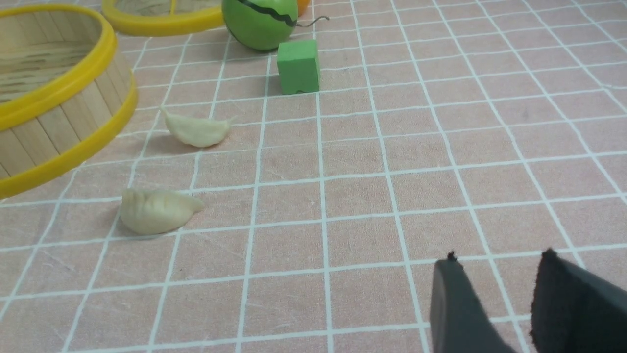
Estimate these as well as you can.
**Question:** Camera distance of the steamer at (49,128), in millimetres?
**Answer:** 334 mm

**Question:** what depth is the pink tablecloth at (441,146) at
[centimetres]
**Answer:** 34.1 cm

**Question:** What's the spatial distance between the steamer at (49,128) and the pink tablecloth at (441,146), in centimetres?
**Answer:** 29.6 cm

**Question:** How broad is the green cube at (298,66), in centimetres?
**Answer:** 3.6 cm

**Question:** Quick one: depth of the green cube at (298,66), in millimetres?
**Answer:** 395 mm

